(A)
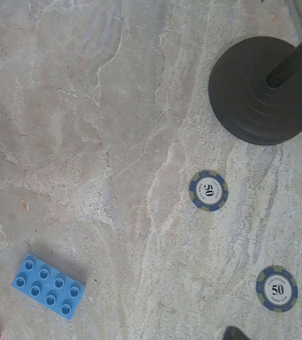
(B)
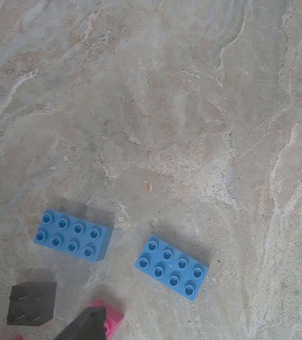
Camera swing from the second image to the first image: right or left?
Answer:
right
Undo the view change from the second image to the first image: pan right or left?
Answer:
left
